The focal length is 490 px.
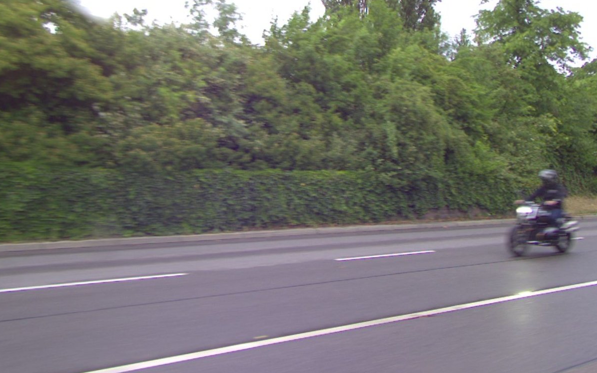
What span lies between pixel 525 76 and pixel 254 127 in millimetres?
19418

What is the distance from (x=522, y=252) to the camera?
415 inches

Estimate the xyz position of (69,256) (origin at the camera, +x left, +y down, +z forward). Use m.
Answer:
(3.84, 1.14, 7.96)

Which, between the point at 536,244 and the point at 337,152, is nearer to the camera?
the point at 536,244

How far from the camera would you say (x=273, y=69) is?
56.7 ft

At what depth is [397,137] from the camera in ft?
50.8

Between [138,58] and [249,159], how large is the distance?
3971 millimetres

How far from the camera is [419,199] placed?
54.3 ft

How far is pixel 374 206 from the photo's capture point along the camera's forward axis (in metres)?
15.2

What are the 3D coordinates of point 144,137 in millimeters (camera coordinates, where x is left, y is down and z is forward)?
(3585, -1102, 11132)

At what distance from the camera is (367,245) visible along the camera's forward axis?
413 inches

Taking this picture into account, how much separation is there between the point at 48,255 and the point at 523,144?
18.8 metres

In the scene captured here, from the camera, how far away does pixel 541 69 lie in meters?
24.8

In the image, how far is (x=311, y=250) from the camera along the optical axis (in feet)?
31.8

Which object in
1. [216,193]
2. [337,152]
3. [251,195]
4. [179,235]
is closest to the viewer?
[179,235]

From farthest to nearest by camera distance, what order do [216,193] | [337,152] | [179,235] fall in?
1. [337,152]
2. [216,193]
3. [179,235]

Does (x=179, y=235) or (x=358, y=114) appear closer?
(x=179, y=235)

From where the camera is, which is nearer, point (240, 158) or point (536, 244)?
point (536, 244)

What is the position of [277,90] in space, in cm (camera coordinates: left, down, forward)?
(60, -265, 1406)

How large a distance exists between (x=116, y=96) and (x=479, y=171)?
1306 cm

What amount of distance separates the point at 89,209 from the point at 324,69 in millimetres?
8724

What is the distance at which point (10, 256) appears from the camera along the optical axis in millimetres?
7772

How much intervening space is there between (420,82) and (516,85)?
926cm
